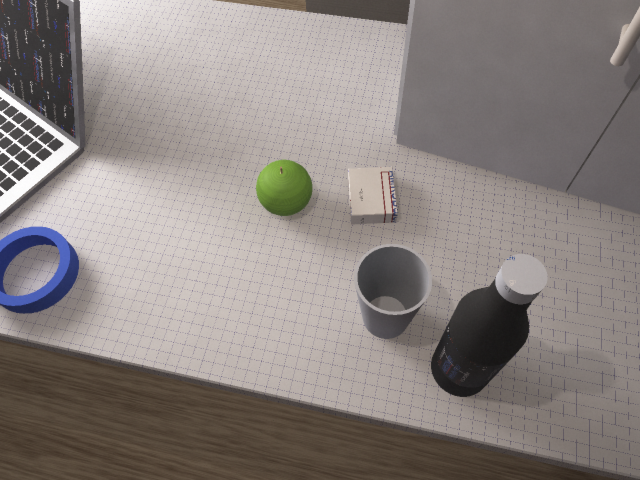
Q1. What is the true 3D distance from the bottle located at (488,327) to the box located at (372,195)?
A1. 0.269 metres

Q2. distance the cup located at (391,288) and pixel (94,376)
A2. 1.058 metres

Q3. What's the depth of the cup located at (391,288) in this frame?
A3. 0.592 metres

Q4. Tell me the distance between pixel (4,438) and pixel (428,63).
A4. 1.318 metres

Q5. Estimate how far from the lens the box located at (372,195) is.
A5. 0.650 metres

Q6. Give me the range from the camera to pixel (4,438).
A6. 1.319 metres

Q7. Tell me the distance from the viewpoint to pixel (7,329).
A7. 0.611 metres

